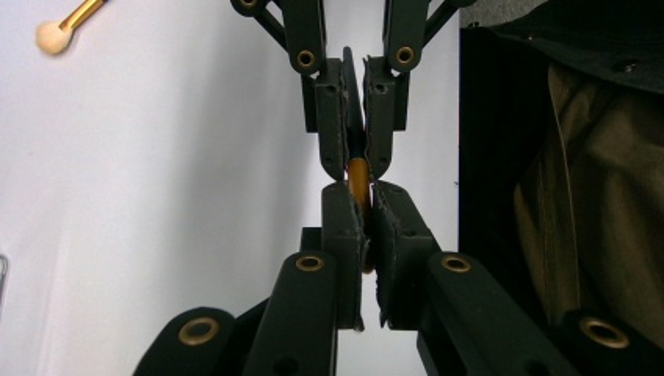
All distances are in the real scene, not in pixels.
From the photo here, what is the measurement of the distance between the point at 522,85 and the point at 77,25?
1.265 ft

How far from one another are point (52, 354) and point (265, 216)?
0.17m

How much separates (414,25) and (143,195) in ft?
0.69

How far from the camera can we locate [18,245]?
232 millimetres

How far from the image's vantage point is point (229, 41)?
24.5 cm

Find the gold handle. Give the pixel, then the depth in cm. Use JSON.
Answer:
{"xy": [357, 173], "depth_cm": 11.2}

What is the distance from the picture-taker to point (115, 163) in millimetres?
236

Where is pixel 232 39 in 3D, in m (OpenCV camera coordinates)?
(-0.072, -0.107, 0.245)

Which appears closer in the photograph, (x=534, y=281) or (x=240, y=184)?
(x=240, y=184)

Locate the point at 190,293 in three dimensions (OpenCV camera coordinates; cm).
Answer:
(-9.4, 7.0, 22.5)

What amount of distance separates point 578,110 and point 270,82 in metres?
0.27

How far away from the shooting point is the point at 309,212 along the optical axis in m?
0.23

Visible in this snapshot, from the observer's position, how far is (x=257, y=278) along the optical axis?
0.23m

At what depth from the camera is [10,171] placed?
0.24 m

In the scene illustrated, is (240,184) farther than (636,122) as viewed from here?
No

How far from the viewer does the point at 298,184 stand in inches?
9.13

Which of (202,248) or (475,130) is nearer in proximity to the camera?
(202,248)

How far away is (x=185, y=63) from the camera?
24.4 centimetres
